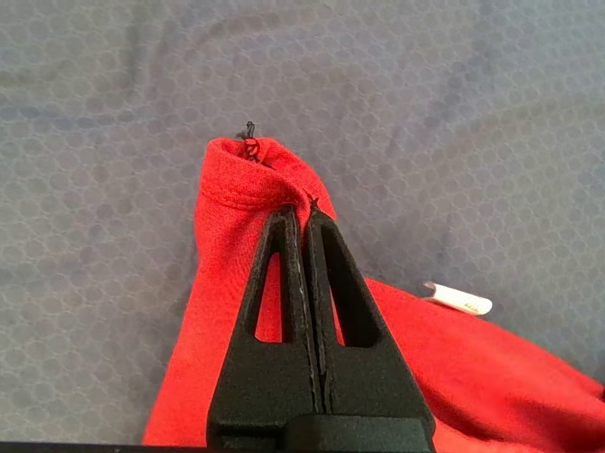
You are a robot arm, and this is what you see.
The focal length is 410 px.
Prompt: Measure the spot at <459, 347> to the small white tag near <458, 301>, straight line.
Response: 2.1 cm

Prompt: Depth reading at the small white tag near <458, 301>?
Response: 18.4 cm

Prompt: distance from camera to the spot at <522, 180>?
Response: 20.5 cm

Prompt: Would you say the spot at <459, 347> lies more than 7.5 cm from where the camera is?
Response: yes

